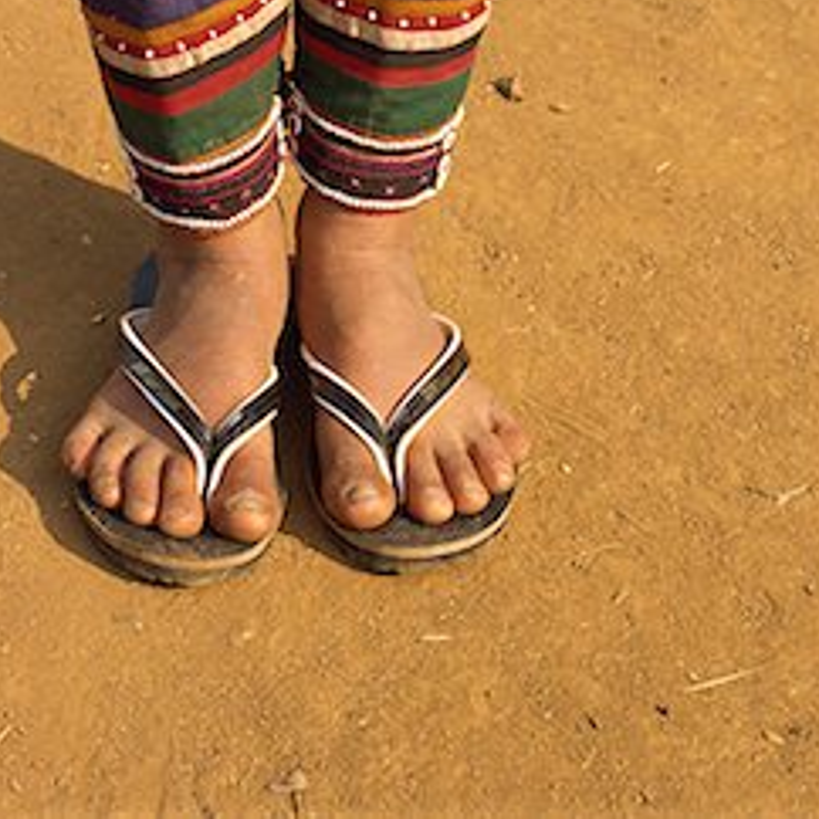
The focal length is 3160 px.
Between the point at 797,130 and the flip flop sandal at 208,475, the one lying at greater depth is the point at 797,130.
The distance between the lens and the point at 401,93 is 5.2 feet.
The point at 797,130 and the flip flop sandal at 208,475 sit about 1.6 feet from each other.
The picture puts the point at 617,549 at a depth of 5.4 feet.
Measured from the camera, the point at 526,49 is 6.6 feet away.
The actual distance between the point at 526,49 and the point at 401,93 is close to 1.4 feet.
